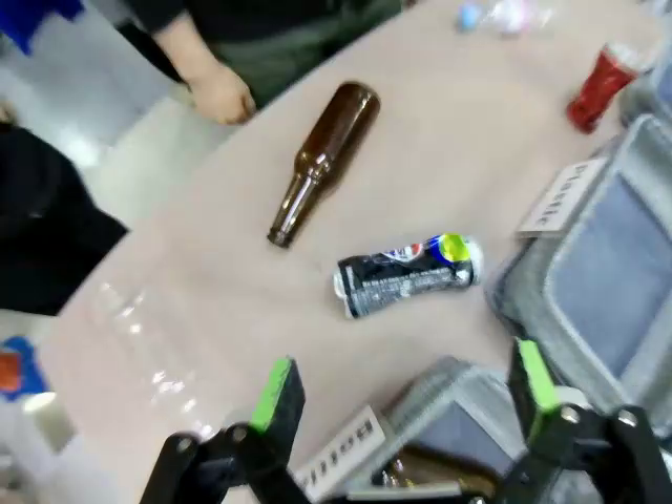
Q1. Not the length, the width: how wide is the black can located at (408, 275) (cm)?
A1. That'd be about 4.5 centimeters.

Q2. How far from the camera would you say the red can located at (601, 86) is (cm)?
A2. The red can located at (601, 86) sits about 33.9 centimeters away.

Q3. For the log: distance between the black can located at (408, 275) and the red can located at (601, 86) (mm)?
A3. Looks like 329 millimeters.

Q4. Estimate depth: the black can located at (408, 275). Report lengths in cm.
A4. Maybe 33.2 centimeters.

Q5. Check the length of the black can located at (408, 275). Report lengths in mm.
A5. 137 millimeters end to end.

